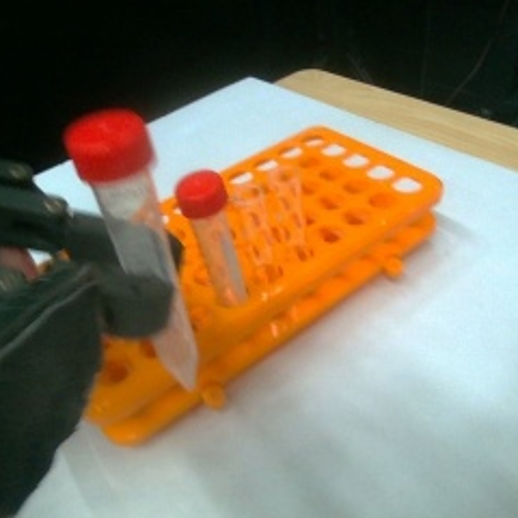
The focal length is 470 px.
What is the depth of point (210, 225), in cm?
19.8
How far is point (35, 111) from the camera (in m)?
0.908
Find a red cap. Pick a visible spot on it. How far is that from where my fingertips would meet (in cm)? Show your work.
Where the fingertips would meet: at (308, 285), depth ≈ 11.2 cm
Red cap: at (104, 139), depth ≈ 11.9 cm
Ahead = object depth - fingertip depth = 11.9 - 11.2 = 0.7 cm
Right of the fingertips ≈ -5.1 cm
Down from the fingertips ≈ -3.7 cm
Straight-line distance = √(ahead² + right² + down²) = √(0.7² + (-5.1)² + (-3.7)²) = 6.3 cm
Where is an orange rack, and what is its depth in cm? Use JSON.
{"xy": [346, 219], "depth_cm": 28.2}
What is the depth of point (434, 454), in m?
0.218
